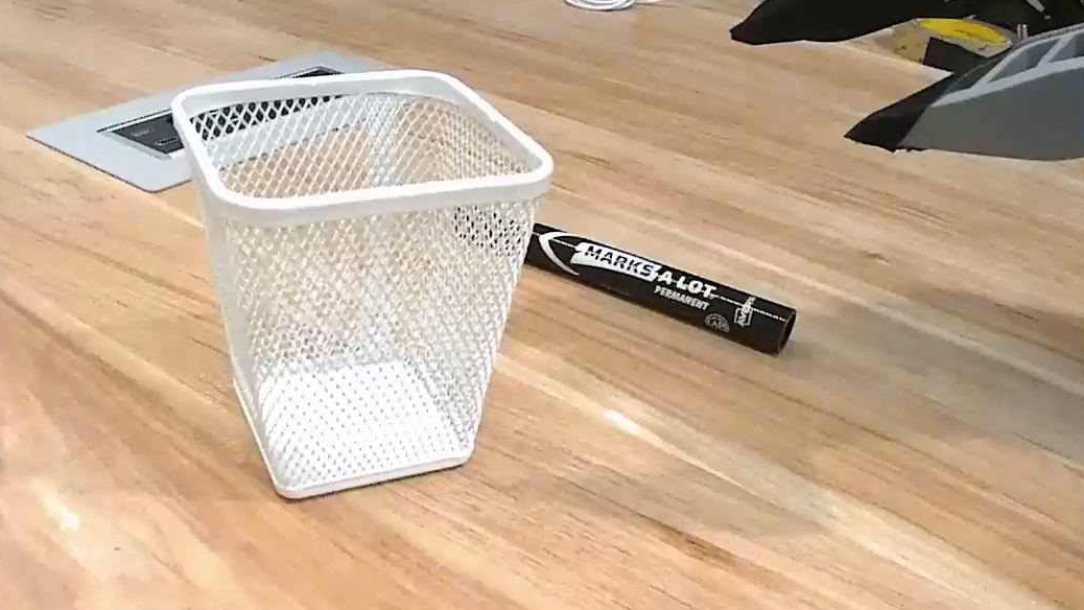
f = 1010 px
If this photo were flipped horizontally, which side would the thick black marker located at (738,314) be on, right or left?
left
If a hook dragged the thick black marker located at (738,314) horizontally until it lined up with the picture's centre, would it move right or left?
left
